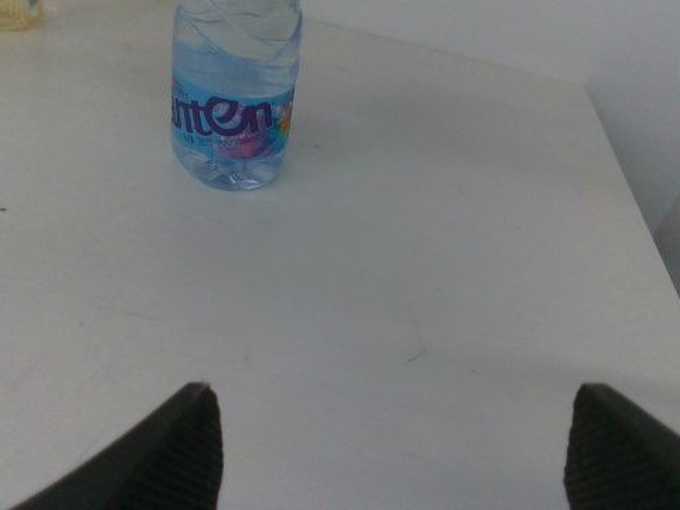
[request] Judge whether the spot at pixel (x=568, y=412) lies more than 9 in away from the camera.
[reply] yes
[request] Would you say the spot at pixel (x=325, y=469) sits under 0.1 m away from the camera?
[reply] no
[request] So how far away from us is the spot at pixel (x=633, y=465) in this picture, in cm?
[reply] 9.1 cm
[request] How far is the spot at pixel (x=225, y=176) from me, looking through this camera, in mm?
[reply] 367 mm
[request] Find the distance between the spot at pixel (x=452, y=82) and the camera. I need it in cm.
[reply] 54.2 cm
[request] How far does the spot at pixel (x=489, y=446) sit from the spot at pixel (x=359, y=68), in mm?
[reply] 347 mm
